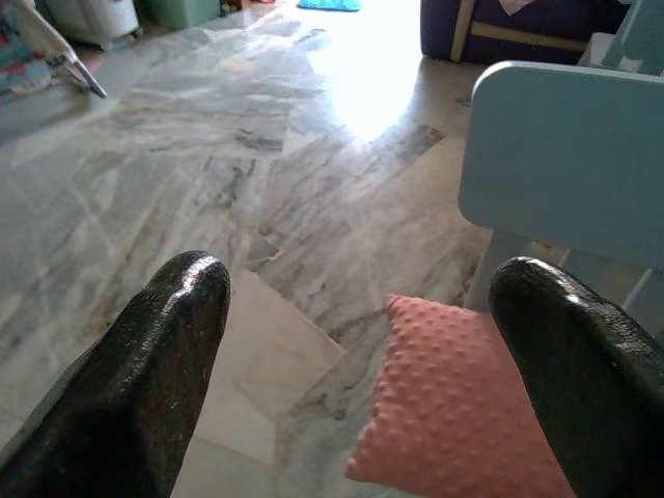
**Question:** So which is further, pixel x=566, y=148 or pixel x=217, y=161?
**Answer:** Pixel x=217, y=161.

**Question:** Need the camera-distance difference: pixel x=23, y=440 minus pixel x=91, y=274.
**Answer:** -97.2 centimeters.

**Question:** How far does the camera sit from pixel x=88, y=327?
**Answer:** 93.1 centimeters.

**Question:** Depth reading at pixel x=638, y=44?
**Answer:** 85.1 centimeters.

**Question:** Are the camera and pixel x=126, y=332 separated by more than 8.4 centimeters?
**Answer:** No.

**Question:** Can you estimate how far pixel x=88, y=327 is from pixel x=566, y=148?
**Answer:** 97.6 centimeters.

